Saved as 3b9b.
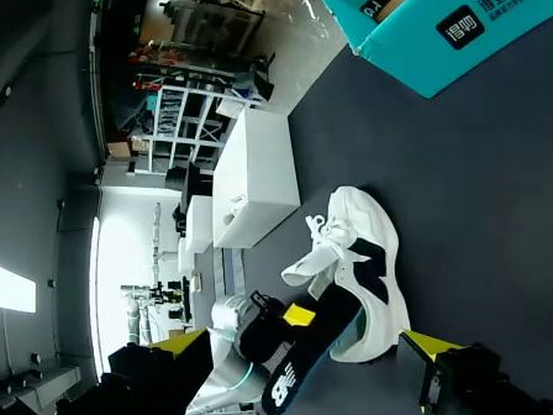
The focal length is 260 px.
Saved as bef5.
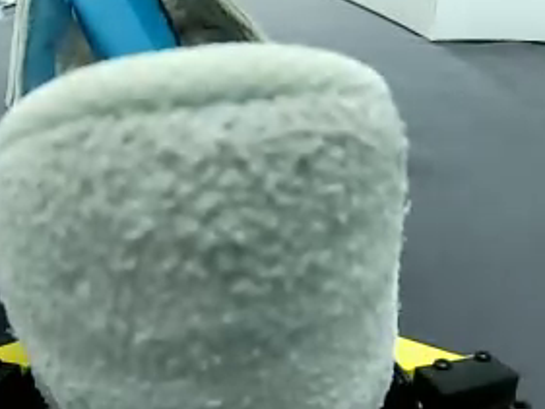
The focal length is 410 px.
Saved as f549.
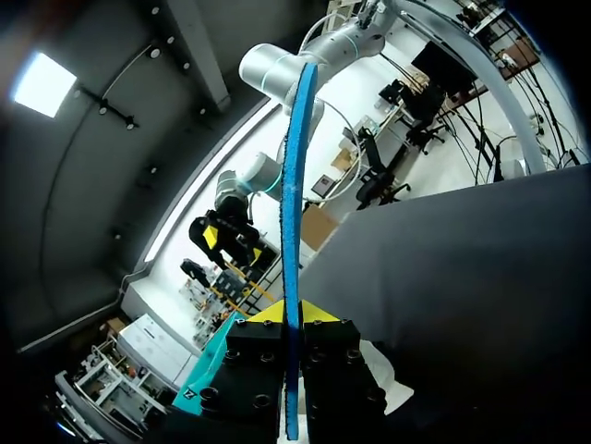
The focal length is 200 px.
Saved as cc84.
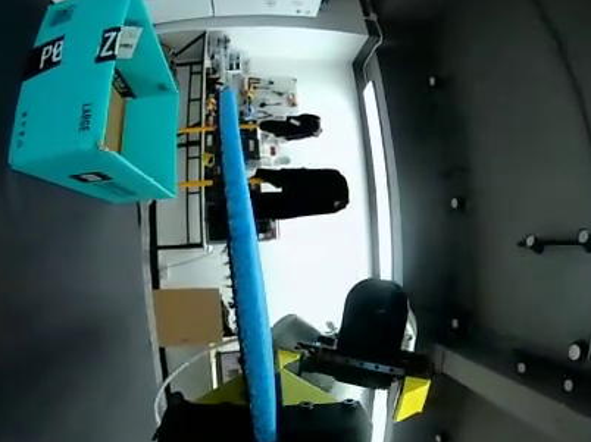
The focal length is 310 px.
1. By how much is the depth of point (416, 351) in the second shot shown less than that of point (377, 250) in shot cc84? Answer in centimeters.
328
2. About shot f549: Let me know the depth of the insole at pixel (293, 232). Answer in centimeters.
8
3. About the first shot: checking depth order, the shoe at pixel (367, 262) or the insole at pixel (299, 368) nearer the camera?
insole
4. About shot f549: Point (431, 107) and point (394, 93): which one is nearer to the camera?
point (431, 107)
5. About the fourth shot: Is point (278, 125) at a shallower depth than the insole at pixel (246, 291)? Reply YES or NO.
NO
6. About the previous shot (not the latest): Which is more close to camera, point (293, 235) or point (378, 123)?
point (293, 235)
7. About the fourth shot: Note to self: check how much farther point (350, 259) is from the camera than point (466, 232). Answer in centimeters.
49
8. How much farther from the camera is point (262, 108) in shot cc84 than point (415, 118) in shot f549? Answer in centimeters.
117
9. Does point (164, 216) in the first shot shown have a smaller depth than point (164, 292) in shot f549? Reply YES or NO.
NO
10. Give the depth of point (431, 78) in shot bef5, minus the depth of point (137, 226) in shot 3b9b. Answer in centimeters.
-414
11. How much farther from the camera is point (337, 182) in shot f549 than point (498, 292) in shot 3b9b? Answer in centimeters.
278
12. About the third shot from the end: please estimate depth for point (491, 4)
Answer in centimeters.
39
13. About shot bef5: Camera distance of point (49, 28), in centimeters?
10
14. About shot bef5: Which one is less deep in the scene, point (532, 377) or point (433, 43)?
point (532, 377)
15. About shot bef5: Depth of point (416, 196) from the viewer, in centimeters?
20
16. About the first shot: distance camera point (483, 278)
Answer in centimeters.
23
